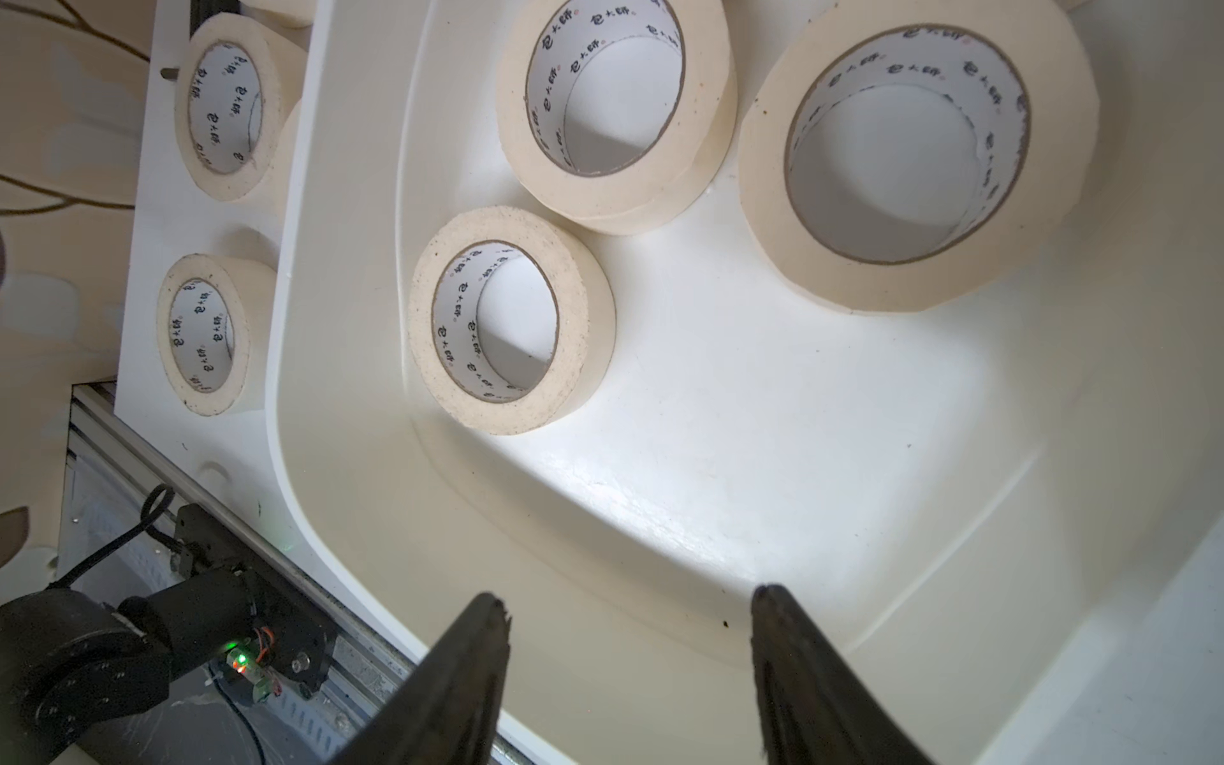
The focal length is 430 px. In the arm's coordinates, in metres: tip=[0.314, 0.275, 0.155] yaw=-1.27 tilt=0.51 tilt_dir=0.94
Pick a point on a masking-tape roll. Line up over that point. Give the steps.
Masking-tape roll: at (996, 54)
Going straight down, the gripper lands at: (713, 464)
Error right in the image ≈ 0.101 m
Error up in the image ≈ 0.156 m
Image right, in the arm's axes = (cos(yaw), sin(yaw)) = (cos(-1.27), sin(-1.27)) = (0.296, -0.955)
Image up, in the arm's axes = (-sin(yaw), cos(yaw)) = (0.955, 0.296)
Move = error right · image right + error up · image up = 0.101 · (0.296, -0.955) + 0.156 · (0.955, 0.296) = (0.179, -0.050) m
Goal = tip + move = (0.314, 0.275) + (0.179, -0.050) = (0.493, 0.225) m
Length of the move = √(0.179² + (-0.050)²) = 0.186 m
Lined up already (within 0.02 m)? 0.186 ≥ 0.02, so no
